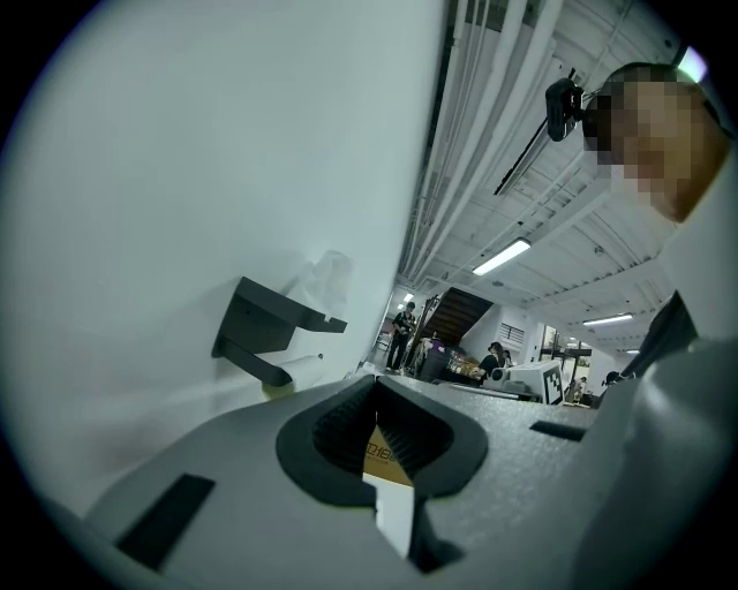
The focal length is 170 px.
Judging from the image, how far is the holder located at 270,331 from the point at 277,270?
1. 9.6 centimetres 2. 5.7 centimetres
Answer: 1.
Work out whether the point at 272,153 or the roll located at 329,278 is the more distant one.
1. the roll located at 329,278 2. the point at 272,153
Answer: 1.
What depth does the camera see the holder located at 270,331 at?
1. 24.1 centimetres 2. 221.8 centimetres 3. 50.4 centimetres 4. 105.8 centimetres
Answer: 1.
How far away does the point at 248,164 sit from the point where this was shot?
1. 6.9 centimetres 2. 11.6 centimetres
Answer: 2.
